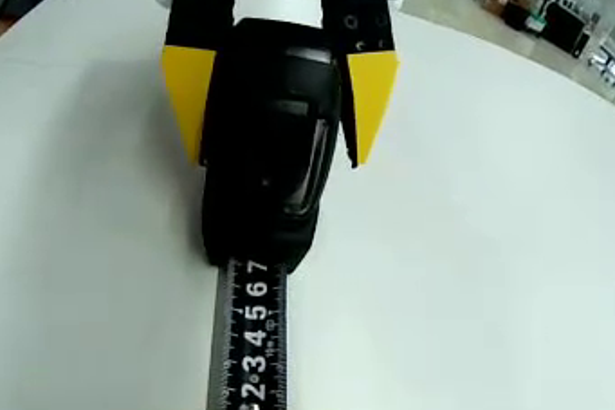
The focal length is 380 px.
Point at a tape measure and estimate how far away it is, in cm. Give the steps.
Pixel: (255, 369)
Opposite edges: (224, 358), (285, 358)
Span in the image = 285 - 224 = 61 px
Real span ≈ 2.2 cm
Distance = focal length × real span / span in the image = 380 × 2.2 / 61 = 13.7 cm
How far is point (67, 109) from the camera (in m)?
0.22
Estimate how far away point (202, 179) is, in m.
0.19
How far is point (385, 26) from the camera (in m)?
0.12
